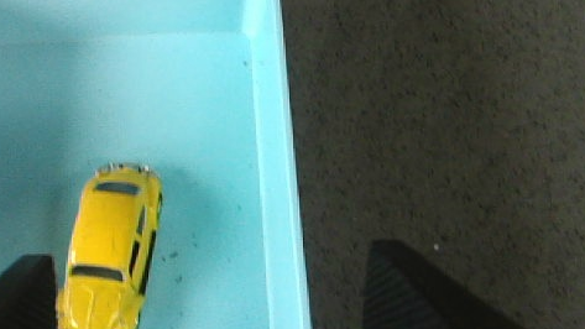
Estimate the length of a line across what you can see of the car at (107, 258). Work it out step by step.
Real size ≈ 4.7 cm
Endpoints: (69, 251), (150, 266)
Size in the image = √((150 - 69)² + (266 - 251)²) = 82 px
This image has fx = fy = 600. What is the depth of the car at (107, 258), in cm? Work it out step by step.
Depth = focal length × real size / size in the image = 600 × 4.7 / 82 = 34.4 cm
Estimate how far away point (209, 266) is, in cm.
36.2
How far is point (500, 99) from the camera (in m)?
0.40
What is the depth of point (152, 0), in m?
0.39
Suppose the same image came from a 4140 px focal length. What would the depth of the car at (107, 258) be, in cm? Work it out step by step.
Depth = focal length × real size / size in the image = 4140 × 4.7 / 82 = 237.3 cm
